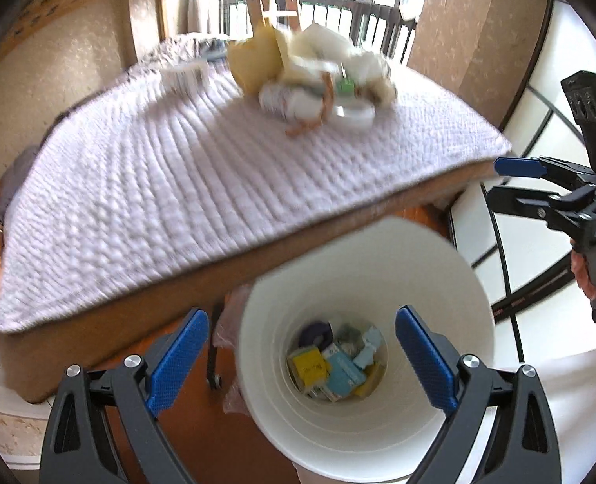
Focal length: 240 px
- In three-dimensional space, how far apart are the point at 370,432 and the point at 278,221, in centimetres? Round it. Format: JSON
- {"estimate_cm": 28}
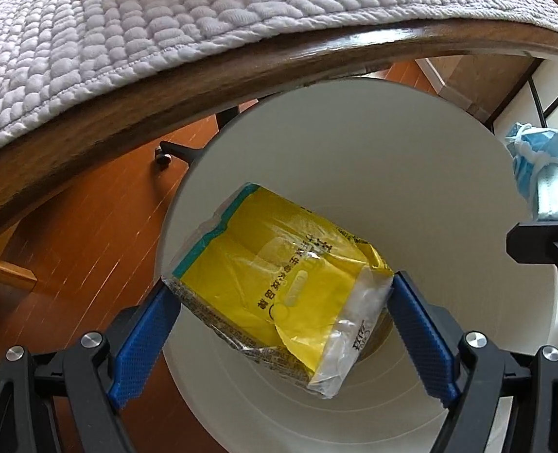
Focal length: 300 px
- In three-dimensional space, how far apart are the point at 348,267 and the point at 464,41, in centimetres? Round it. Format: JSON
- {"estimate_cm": 12}
